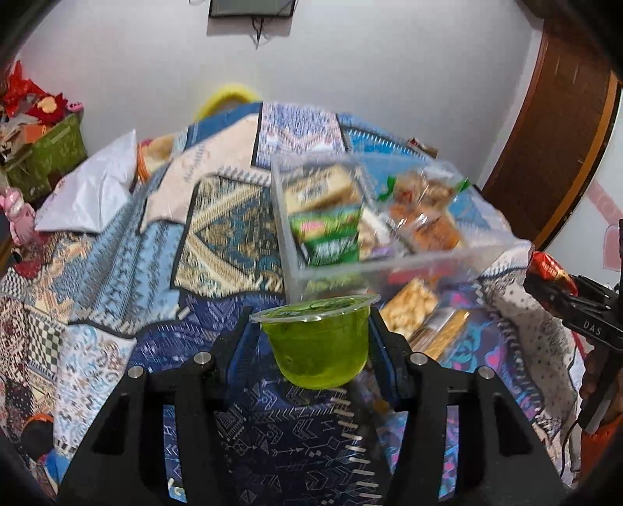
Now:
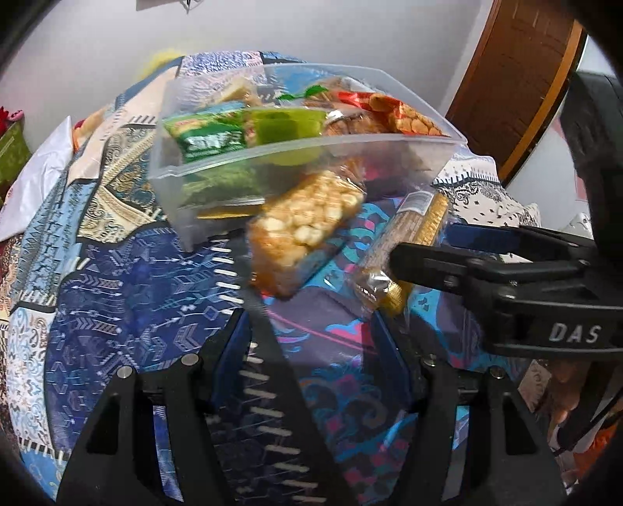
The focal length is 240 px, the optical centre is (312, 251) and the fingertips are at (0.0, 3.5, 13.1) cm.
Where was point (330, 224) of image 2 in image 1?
[417, 326]
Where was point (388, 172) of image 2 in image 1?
[452, 274]
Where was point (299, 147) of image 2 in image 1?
[399, 263]
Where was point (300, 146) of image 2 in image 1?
[400, 263]
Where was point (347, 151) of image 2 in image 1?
[431, 264]
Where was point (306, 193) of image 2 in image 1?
[402, 299]
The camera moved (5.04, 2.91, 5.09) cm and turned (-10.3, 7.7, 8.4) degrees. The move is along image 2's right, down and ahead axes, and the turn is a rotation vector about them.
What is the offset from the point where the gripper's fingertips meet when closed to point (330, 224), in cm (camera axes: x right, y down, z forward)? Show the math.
Same point in image 1: (417, 326)
Lens distortion: too large to triangulate
Estimated depth ≈ 12.3 cm
Right of the camera = (x − centre x) × depth / focal length = (330 − 312) × 12.3 / 240 = 0.9 cm
Down from the camera = (y − centre y) × depth / focal length = (224 − 251) × 12.3 / 240 = -1.4 cm
From the fingertips = (right, down, depth) − fingertips = (0.9, -1.4, 12.3) − (0.0, 3.5, 13.1) = (0.9, -4.9, -0.8) cm
If I closed now, would that point be between the fingertips? no
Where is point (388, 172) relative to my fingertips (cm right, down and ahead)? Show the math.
Same point in image 1: (452, 274)
Lens distortion: too large to triangulate
Estimated depth ≈ 18.2 cm
Right of the camera ≈ 6.3 cm
Down from the camera ≈ -6.5 cm
From the fingertips = (right, down, depth) − fingertips = (6.3, -6.5, 18.2) − (0.0, 3.5, 13.1) = (6.3, -10.0, 5.1) cm
If I closed now, would that point be between the fingertips? no
